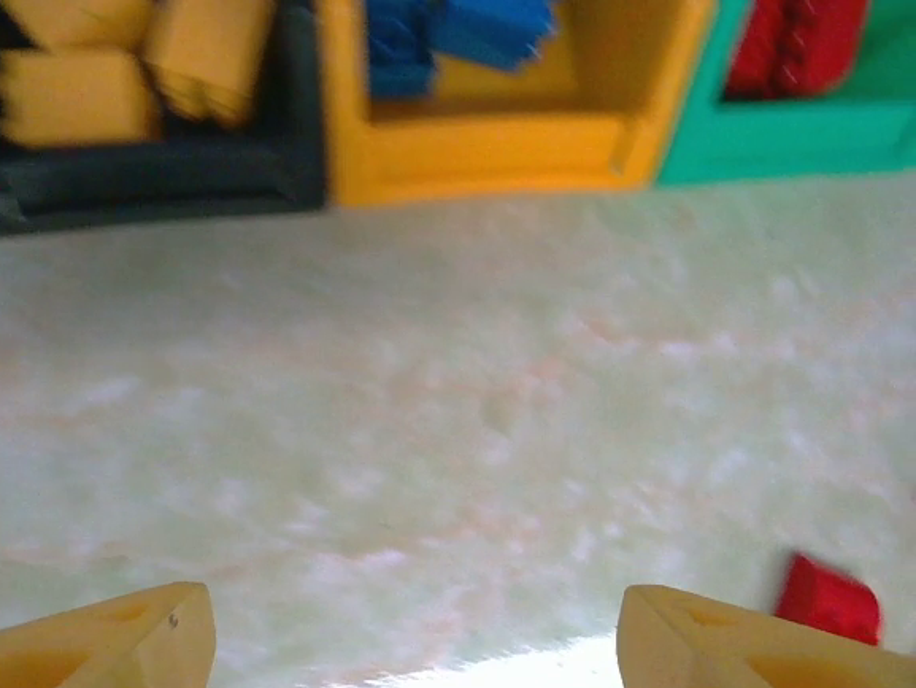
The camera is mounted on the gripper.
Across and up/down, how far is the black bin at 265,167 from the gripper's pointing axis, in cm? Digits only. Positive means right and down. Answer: [-5.1, -3.3]
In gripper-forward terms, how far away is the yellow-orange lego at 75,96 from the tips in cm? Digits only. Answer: 15.5
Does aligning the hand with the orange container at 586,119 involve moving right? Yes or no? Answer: yes
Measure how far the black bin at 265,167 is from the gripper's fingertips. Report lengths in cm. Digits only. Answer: 15.8
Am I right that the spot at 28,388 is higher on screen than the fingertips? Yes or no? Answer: yes
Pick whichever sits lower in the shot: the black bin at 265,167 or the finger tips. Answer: the finger tips
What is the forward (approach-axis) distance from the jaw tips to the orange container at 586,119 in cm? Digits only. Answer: 16.7
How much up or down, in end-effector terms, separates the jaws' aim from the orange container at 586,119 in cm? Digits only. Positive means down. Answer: -4.6
